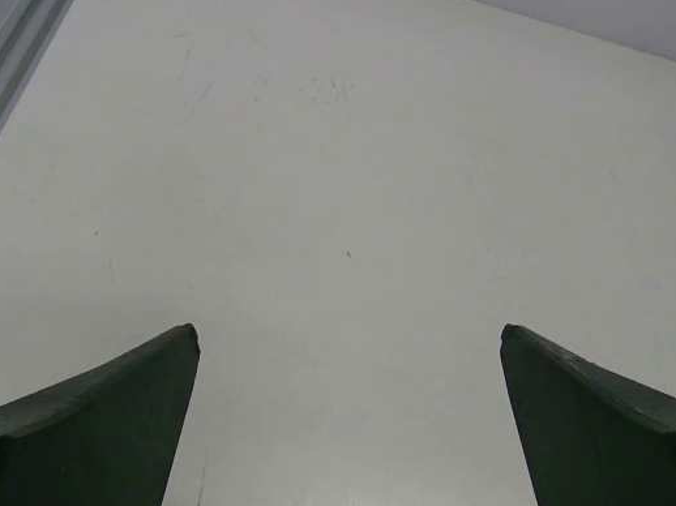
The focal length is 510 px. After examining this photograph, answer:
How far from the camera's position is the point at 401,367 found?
38.9 centimetres

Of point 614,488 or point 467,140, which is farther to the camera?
point 467,140

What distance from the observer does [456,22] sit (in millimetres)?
642

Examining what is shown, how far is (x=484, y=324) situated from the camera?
426 mm

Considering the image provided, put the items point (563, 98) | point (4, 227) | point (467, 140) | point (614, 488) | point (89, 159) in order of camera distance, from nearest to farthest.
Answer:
1. point (614, 488)
2. point (4, 227)
3. point (89, 159)
4. point (467, 140)
5. point (563, 98)

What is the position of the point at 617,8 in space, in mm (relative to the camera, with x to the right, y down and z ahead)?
(378, -330, 687)

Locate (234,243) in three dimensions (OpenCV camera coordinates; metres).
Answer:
(-0.083, -0.007, 0.414)

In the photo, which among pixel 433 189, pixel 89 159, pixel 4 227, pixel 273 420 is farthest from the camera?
pixel 433 189

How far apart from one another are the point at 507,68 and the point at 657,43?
0.283m

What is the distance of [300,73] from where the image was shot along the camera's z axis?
532 mm

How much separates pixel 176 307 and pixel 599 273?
1.267 ft

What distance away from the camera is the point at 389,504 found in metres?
0.336

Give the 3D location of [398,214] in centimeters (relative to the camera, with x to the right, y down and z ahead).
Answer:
(5.5, -3.4, 46.5)

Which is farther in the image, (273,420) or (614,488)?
(273,420)

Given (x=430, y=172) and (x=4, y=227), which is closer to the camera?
(x=4, y=227)

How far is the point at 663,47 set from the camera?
2.386ft

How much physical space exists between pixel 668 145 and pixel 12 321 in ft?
2.306

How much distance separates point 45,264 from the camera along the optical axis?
37.2 cm

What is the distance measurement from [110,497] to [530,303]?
0.412 metres

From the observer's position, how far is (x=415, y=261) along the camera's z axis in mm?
444

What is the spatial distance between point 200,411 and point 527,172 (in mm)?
396

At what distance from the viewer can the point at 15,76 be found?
0.460 meters

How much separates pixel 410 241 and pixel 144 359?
14.08 inches
